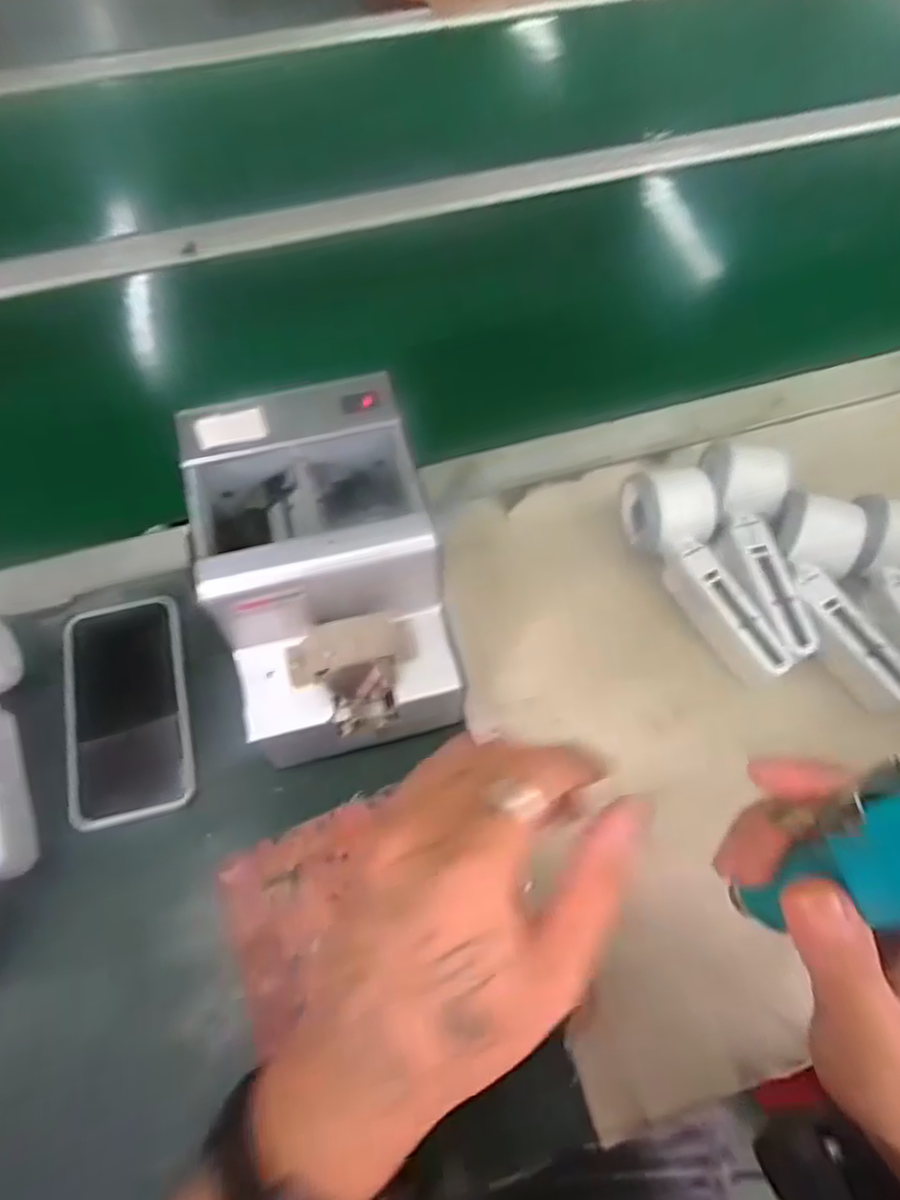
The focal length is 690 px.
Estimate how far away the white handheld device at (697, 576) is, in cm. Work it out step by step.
Edge pixels: (650, 470), (749, 681)
Real size across the line of sight ≈ 16.2 cm
Size in the image = √((749 − 650)² + (681 − 470)²) = 233 px
Distance from the camera = focal length × real size / size in the image = 690 × 16.2 / 233 = 48.0 cm
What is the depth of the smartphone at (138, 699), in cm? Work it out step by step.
Edge pixels: (113, 605), (135, 820)
Real size across the line of sight ≈ 14.4 cm
Size in the image = √((135 − 113)² + (820 − 605)²) = 216 px
Distance from the camera = focal length × real size / size in the image = 690 × 14.4 / 216 = 46.0 cm
